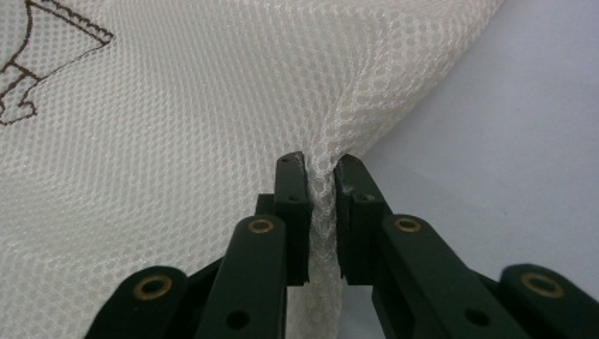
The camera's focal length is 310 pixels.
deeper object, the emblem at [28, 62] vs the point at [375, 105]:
The emblem at [28, 62]
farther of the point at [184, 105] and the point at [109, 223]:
The point at [184, 105]
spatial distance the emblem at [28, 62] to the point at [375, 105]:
0.191 metres
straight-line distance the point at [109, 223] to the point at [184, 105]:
0.057 metres
